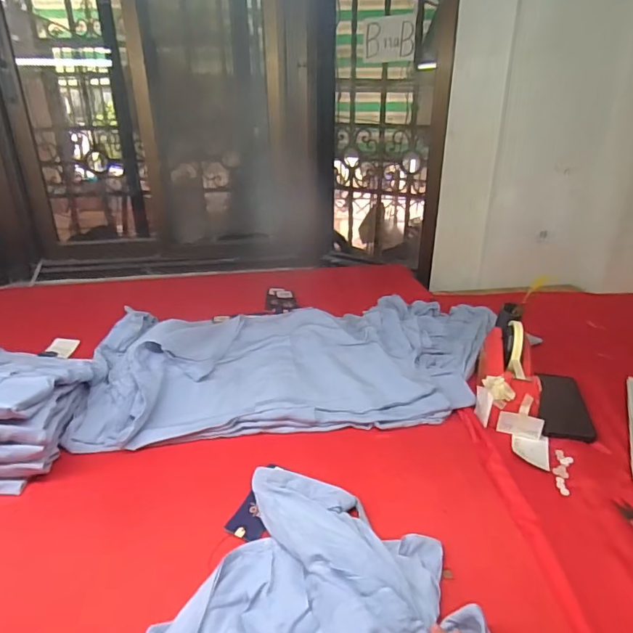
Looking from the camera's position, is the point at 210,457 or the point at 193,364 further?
the point at 193,364

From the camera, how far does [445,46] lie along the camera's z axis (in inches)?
45.05

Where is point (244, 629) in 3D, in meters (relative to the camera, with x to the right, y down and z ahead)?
(-0.072, 0.311, 0.478)

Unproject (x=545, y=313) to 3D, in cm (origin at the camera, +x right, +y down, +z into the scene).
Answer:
(53.7, -0.8, 112.5)

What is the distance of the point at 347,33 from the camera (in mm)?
1505

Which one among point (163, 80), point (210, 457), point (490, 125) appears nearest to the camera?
point (210, 457)

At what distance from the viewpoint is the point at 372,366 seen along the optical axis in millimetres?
856

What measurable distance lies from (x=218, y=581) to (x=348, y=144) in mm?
1453

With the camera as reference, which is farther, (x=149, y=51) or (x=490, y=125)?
(x=149, y=51)

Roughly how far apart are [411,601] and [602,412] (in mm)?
493

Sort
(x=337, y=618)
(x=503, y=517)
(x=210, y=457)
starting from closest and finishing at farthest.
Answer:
1. (x=337, y=618)
2. (x=503, y=517)
3. (x=210, y=457)

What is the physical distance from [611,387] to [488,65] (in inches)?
28.95

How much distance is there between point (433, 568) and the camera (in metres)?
0.535

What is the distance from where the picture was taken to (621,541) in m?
0.580

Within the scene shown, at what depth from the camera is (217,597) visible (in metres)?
0.497

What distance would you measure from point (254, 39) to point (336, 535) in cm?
145.0

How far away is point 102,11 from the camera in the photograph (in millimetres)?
1356

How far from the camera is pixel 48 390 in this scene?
64.9cm

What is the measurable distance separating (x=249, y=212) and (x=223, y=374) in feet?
3.378

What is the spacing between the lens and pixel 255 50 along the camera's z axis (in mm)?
1488

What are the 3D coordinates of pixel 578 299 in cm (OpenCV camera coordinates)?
(65.1, -4.2, 119.5)

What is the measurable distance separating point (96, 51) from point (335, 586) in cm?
179.4

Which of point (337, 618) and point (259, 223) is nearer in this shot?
point (337, 618)
